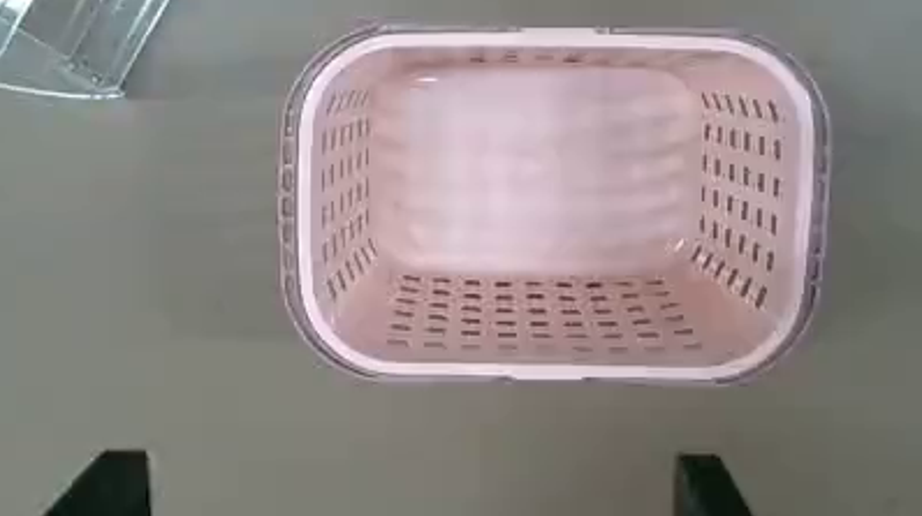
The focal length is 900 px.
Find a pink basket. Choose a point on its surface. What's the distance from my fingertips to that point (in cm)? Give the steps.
Where the fingertips would meet: pixel (417, 468), depth ~ 15.6 cm
Pink basket: pixel (524, 204), depth ~ 66.7 cm
Ahead = object depth - fingertip depth = 66.7 - 15.6 = 51.1 cm
Right of the fingertips ~ 5.2 cm
Down from the fingertips ~ -3.0 cm
Distance = sqrt(ahead**2 + right**2 + down**2) = sqrt(51.1**2 + 5.2**2 + (-3.0)**2) = 51.5 cm
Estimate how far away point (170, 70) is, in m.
0.66
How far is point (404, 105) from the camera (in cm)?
65.6
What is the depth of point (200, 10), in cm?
65.4
